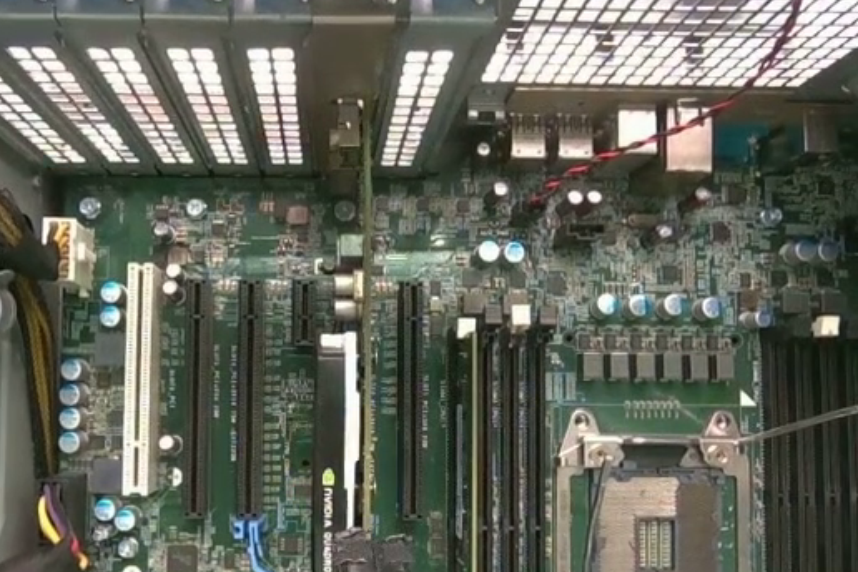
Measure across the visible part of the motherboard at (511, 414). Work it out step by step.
True size: about 28.8 cm
Edges: (60, 414), (808, 414)
Size in pixels = 808 - 60 = 748 px
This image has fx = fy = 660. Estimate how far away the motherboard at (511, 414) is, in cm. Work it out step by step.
Depth = focal length * true size / size in pixels = 660 * 28.8 / 748 = 25.4 cm
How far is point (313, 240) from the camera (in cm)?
25.6
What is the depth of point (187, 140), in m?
0.223
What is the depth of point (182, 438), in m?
0.250
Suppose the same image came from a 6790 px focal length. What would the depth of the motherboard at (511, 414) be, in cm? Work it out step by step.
Depth = focal length * true size / size in pixels = 6790 * 28.8 / 748 = 261.4 cm
